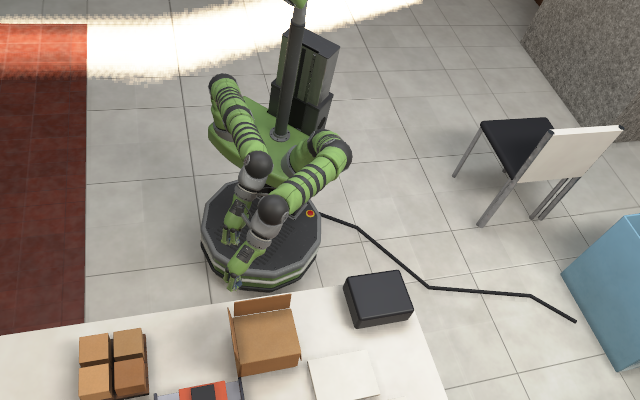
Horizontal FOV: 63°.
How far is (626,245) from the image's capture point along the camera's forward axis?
8.769ft

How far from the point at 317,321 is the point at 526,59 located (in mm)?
3597

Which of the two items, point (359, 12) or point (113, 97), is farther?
point (359, 12)

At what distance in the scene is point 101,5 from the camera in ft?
12.92

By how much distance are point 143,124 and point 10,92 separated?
2.771 feet

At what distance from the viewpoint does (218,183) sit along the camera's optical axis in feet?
10.23

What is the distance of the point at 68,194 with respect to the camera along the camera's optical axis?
2880mm

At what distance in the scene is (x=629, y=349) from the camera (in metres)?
2.72

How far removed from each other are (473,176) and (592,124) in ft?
3.94

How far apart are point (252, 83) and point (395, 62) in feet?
3.96

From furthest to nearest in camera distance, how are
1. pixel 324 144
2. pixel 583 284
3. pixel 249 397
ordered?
pixel 583 284
pixel 249 397
pixel 324 144

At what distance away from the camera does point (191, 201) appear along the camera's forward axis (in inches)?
118.32

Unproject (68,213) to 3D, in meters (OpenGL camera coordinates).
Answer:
(-1.365, -0.073, -2.808)

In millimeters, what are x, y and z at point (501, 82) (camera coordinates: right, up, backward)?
(1488, 963, -4244)

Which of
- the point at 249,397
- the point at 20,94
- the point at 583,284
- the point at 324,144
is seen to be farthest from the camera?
the point at 20,94

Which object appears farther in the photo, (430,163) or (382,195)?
(430,163)

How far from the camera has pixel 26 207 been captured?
2786mm

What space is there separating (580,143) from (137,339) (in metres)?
2.31

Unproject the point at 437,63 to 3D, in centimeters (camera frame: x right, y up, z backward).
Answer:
(96.4, 112.0, -424.7)

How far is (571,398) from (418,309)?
0.89 meters

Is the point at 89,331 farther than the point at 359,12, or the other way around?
the point at 359,12

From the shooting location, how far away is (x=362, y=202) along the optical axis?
3.22m

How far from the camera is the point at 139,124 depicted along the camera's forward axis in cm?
329.0
